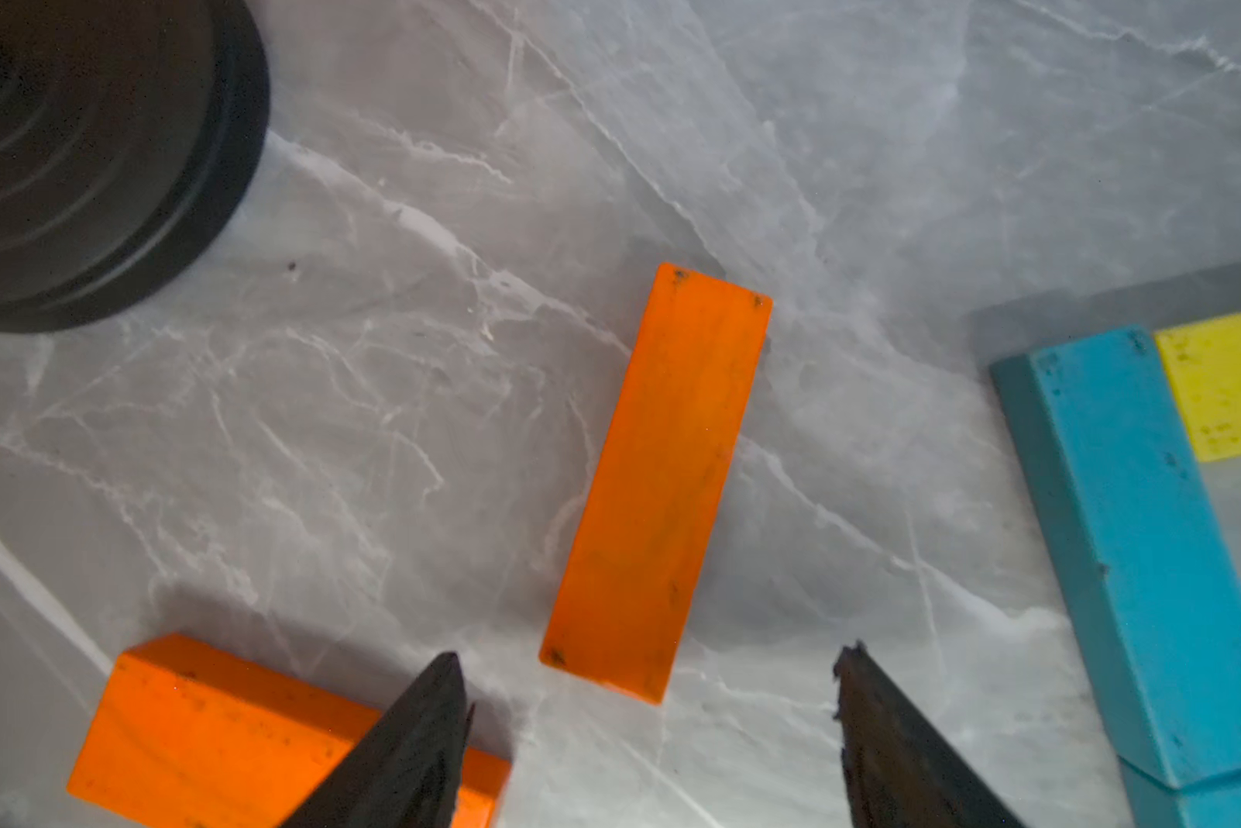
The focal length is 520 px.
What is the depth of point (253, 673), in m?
0.122
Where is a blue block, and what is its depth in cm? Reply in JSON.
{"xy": [1192, 710], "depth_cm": 11.0}
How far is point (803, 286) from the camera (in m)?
0.139
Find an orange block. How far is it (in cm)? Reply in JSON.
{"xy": [624, 597], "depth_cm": 11.6}
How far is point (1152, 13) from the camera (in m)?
0.148
